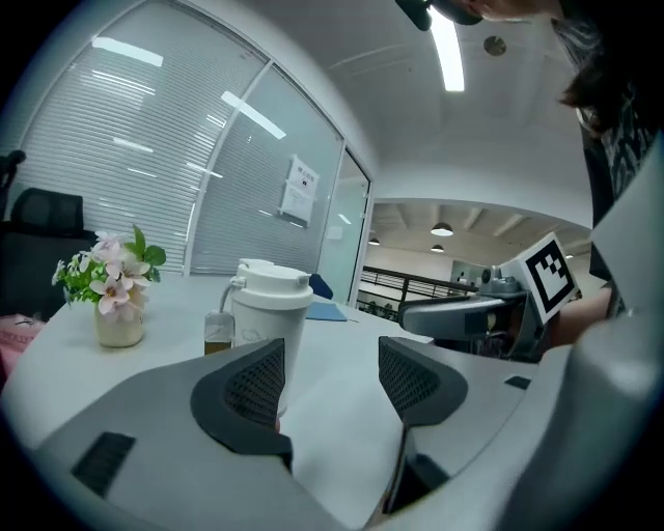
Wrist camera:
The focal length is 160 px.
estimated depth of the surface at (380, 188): 241 cm
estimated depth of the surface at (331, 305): 72 cm
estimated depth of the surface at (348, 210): 199 cm
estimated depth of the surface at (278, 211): 110 cm
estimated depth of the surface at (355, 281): 241 cm
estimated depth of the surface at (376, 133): 216 cm
